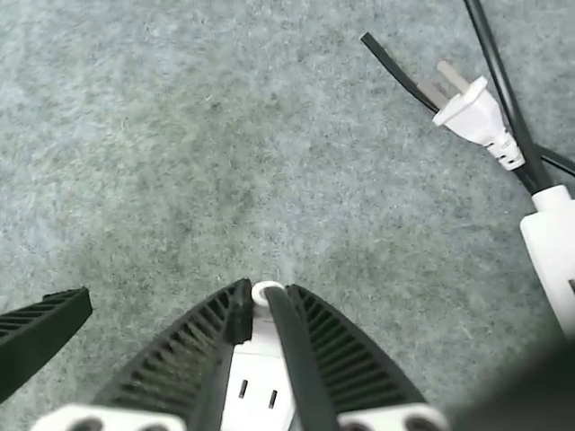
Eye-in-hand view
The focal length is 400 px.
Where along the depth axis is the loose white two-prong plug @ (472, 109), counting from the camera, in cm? roughly 16 cm
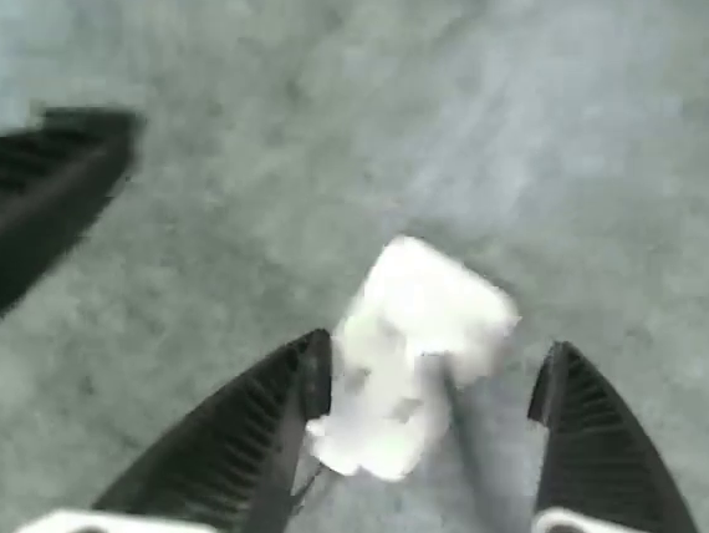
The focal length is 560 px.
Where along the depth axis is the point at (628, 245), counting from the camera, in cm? roughly 13 cm
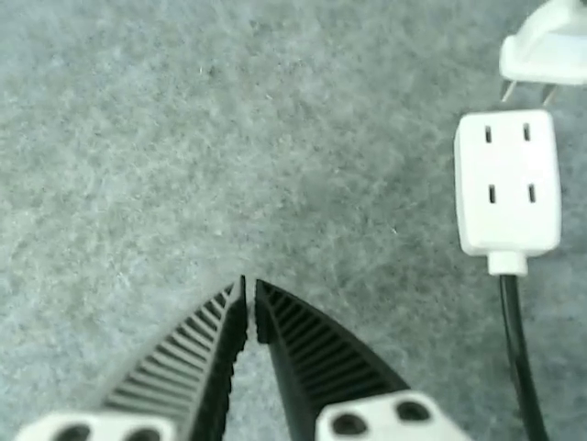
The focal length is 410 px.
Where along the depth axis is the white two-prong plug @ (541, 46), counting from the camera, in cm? roughly 11 cm
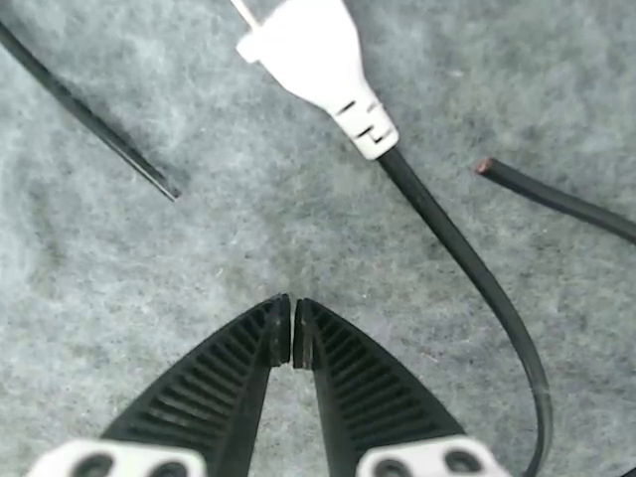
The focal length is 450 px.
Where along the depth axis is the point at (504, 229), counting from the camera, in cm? roughly 12 cm
